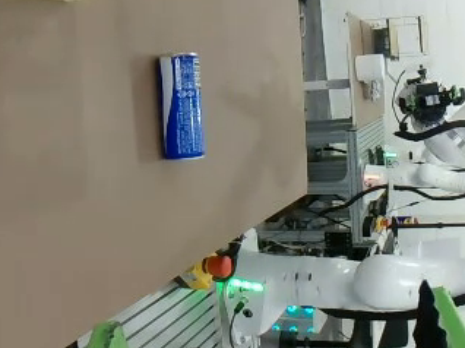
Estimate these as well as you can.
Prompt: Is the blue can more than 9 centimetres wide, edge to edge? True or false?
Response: false

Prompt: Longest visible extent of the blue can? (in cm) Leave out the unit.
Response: 13.0

